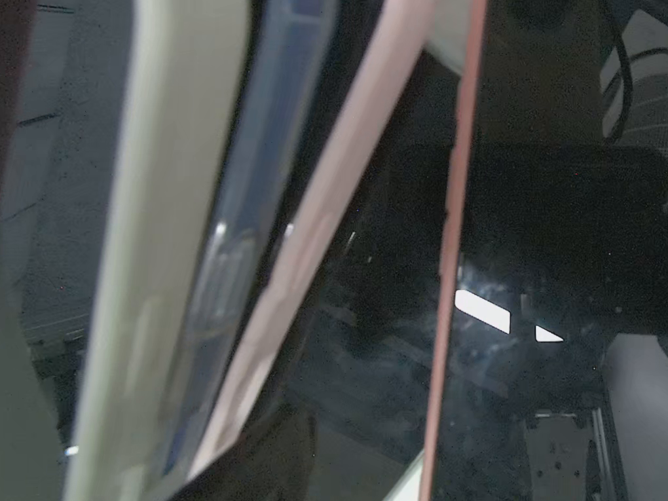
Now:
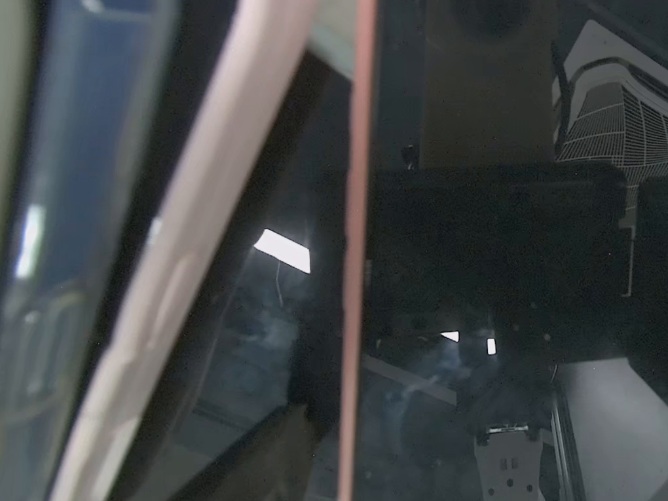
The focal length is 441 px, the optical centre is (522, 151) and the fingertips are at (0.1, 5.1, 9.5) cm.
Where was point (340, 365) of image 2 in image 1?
[432, 319]
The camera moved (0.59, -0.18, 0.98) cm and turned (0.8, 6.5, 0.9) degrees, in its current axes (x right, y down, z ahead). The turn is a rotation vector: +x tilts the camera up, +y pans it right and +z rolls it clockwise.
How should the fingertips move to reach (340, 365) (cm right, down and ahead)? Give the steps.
Same point in image 1: (432, 319)
Lens distortion: small
Corrected for the turn = (432, 319) rotated by (-0.8, -6.5, -0.9) degrees = (381, 333)
Disparity in x = 381 - 340 = 41 px
Pixels from centre = 381 - 522 = -141 px
Depth = (focal length × move right - pixels from centre × move ahead) / disparity = (441 × 0.59 - (-141) × 0.98) / 41 = (260.19 - (-138.18)) / 41 = 398.37 / 41 = 9.7 cm
Right of the camera ≈ -4.0 cm
Down from the camera ≈ 4.4 cm
Offset = (right, down, depth) - fingertips = (-4.0, 4.4, 9.7) - (0.1, 5.1, 9.5) = (-4.1, -0.7, 0.2) cm
Between the fingers? maybe
